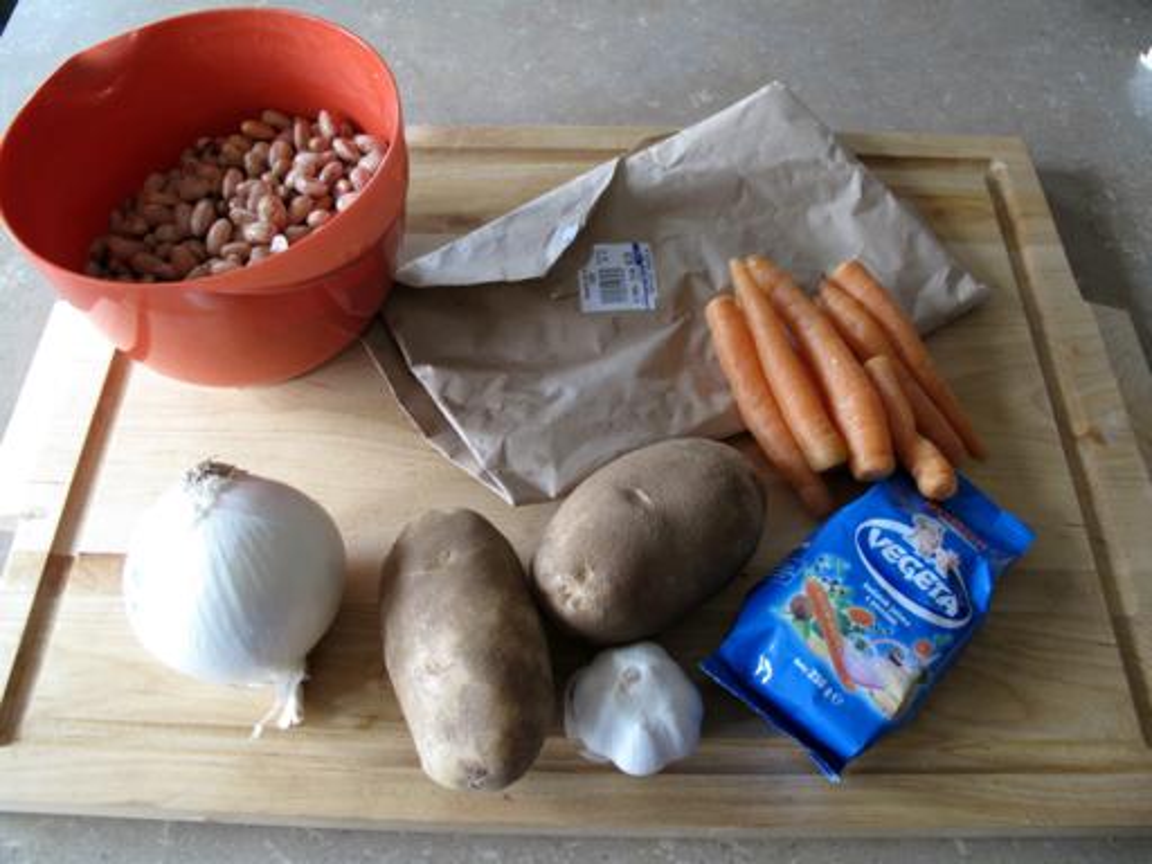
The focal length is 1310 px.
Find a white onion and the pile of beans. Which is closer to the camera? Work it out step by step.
White onion: pixel (235, 581), depth ≈ 54.9 cm
Pile of beans: pixel (237, 199), depth ≈ 66.8 cm
Comparison: 54.9 < 66.8
Answer: white onion
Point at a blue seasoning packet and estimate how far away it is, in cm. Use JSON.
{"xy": [867, 615], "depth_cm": 57.8}
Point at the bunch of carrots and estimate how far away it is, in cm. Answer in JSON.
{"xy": [835, 381], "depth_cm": 66.3}
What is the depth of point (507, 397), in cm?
66.7
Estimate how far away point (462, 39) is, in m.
0.914
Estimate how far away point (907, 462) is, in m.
0.643
